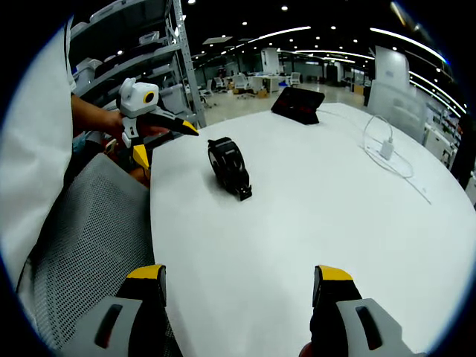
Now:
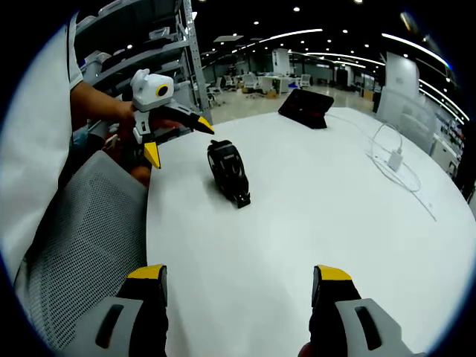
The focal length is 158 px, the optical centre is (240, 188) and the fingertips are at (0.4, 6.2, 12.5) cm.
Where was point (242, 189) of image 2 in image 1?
[243, 182]
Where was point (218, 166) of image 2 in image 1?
[219, 162]
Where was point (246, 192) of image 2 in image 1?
[247, 185]
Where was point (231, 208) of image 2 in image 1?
[234, 201]
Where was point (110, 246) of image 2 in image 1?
[115, 246]
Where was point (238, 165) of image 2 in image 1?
[239, 159]
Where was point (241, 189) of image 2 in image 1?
[242, 182]
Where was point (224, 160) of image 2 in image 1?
[226, 155]
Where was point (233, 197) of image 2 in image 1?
[236, 190]
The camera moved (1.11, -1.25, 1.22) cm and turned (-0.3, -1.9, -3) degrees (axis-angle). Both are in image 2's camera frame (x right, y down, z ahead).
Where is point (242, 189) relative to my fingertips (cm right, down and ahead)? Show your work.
Same point in image 1: (243, 182)
Lens distortion: small
Without the rotation = (243, 182) rotated by (0.3, 1.9, 3) degrees = (249, 181)
Parallax in y = 181 - 189 = -8 px, too small to triangulate
Estimated depth ~ 25.4 cm
Right of the camera = (x - centre x) * depth / focal length = (242 - 240) * 25.4 / 158 = 0.3 cm
Down from the camera = (y - centre y) * depth / focal length = (189 - 188) * 25.4 / 158 = 0.2 cm
Offset = (right, down, depth) - fingertips = (0.3, 0.2, 25.4) - (0.4, 6.2, 12.5) = (-0.1, -6.0, 12.9) cm
Between the fingers? no
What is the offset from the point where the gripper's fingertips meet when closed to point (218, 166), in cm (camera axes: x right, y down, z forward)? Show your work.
Same point in image 1: (219, 162)
Lens distortion: small
Without the rotation = (219, 162) rotated by (0.3, 1.9, 3) degrees = (226, 160)
Parallax in x = 226 - 218 = 8 px, too small to triangulate
Estimated depth ~ 25.3 cm
Right of the camera = (x - centre x) * depth / focal length = (218 - 240) * 25.3 / 158 = -3.5 cm
Down from the camera = (y - centre y) * depth / focal length = (166 - 188) * 25.3 / 158 = -3.5 cm
Offset = (right, down, depth) - fingertips = (-3.5, -3.5, 25.3) - (0.4, 6.2, 12.5) = (-3.9, -9.7, 12.8) cm
Between the fingers? no
